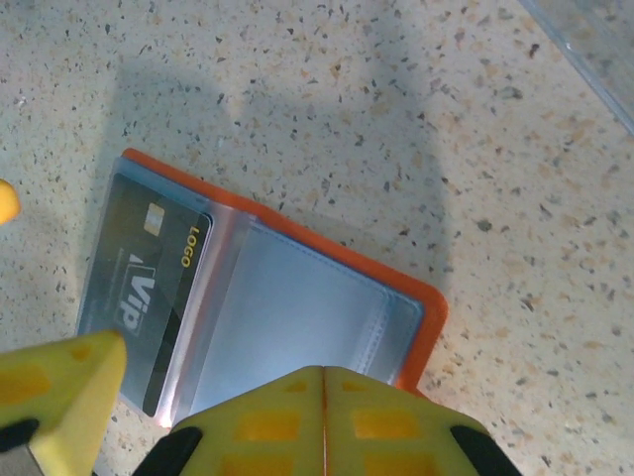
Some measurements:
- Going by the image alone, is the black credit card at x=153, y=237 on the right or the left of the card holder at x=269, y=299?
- Left.
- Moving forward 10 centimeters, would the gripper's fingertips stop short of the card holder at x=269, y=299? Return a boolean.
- False
